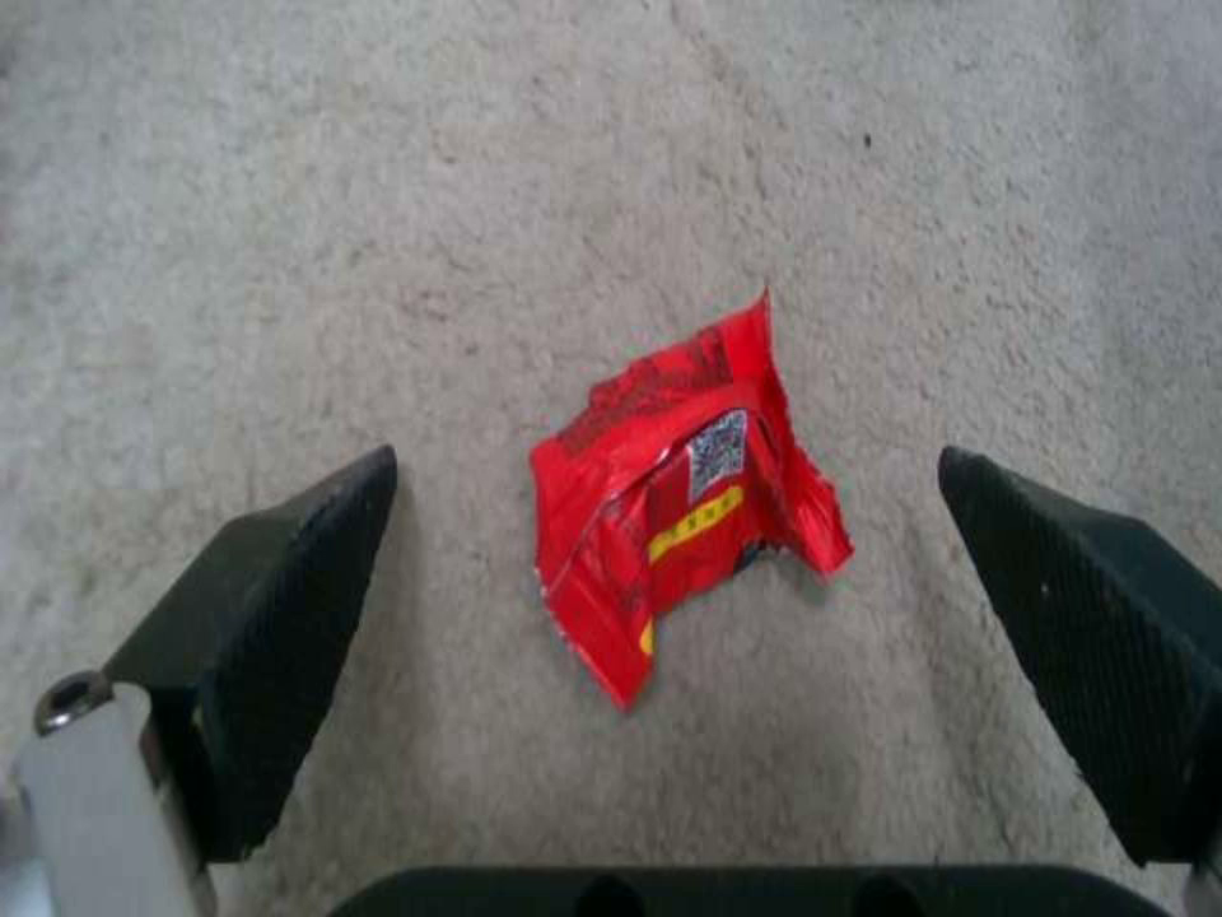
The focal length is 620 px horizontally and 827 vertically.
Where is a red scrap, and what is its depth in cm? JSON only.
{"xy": [682, 510], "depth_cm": 11.9}
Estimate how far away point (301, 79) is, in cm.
14.7
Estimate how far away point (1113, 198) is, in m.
0.196
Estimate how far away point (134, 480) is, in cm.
11.6
